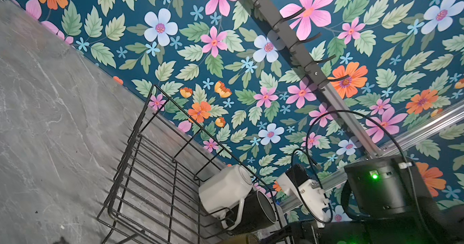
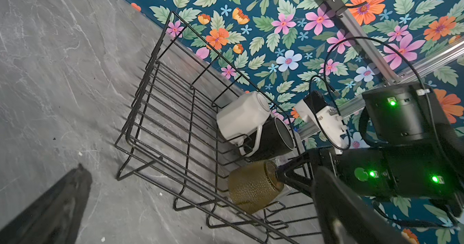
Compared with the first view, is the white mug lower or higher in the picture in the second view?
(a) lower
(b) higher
(b)
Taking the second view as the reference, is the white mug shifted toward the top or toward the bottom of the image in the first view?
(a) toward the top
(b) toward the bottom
(b)
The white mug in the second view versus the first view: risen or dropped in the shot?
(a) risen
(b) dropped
(a)
